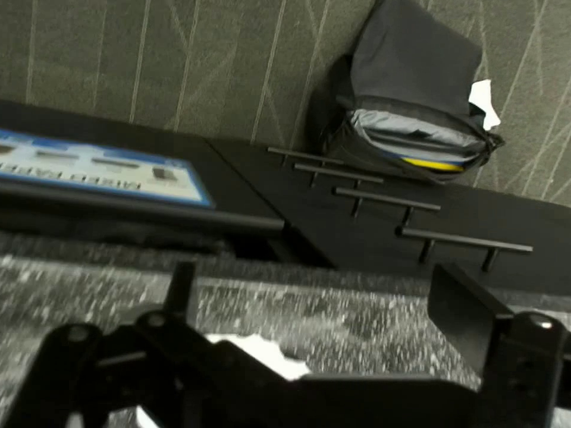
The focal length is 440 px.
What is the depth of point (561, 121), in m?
1.30
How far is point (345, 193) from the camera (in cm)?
52.9
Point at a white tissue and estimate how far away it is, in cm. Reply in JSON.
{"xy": [480, 97], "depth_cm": 118.5}
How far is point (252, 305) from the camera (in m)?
0.27
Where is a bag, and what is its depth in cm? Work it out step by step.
Position in the image: (395, 122)
Endpoints: (340, 58), (488, 159)
Apparent size = √((488 - 340)² + (159 - 58)²) = 179 px
Actual size ≈ 42.0 cm
Distance from the camera = focal length × actual size / apparent size = 440 × 42.0 / 179 = 103.2 cm
